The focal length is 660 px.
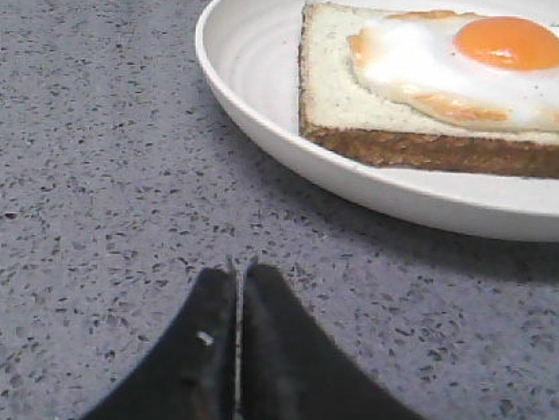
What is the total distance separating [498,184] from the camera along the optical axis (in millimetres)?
234

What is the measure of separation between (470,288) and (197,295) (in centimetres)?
10.7

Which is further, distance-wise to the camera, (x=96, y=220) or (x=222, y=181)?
(x=222, y=181)

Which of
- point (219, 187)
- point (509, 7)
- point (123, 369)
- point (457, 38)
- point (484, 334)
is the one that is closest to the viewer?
point (123, 369)

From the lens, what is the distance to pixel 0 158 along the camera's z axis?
0.711 feet

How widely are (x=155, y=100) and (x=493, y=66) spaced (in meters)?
0.13

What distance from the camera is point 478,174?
0.778ft

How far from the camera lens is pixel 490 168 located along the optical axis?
0.23 metres

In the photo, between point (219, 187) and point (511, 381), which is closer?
point (511, 381)

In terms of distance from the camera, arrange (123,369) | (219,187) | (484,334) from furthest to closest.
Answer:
(219,187), (484,334), (123,369)

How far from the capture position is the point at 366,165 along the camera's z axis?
23.3 centimetres

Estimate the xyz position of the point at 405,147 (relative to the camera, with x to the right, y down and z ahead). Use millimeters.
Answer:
(43, -21, 228)

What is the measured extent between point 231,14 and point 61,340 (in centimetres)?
16.8

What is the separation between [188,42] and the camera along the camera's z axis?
0.990 ft

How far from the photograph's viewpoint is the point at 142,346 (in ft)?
0.54

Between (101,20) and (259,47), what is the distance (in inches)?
3.29

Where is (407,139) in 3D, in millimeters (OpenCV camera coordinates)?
(43, -24, 225)

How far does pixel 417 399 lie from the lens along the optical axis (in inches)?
6.38

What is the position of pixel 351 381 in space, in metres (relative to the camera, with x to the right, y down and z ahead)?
(0.008, 0.020, 0.081)

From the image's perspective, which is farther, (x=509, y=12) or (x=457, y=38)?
(x=509, y=12)

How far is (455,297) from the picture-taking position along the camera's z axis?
0.622 feet
